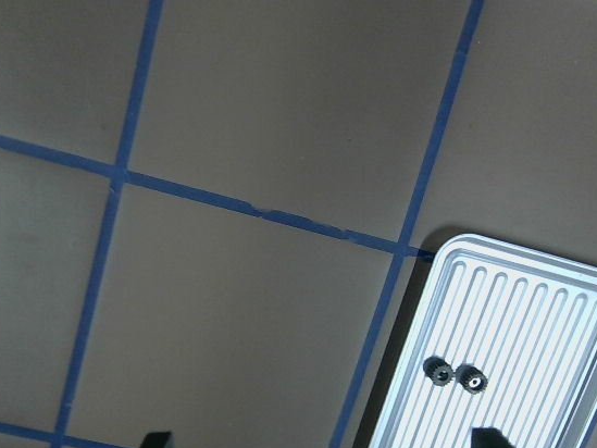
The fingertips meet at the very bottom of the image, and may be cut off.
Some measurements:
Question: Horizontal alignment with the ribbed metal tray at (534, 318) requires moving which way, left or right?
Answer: Right.

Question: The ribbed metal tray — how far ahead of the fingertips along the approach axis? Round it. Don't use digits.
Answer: Twenty-nine centimetres.

